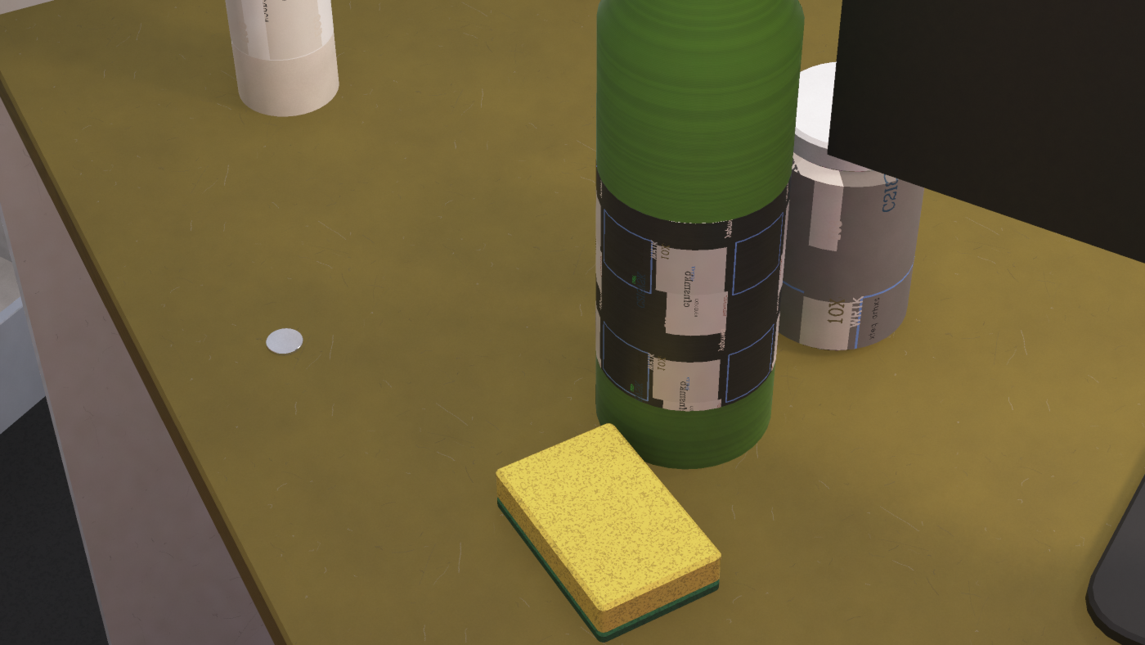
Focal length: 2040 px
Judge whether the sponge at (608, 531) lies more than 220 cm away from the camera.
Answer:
nope
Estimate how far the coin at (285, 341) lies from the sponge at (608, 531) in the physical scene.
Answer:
About 22.5 cm apart.
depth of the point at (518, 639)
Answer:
91.4 cm.
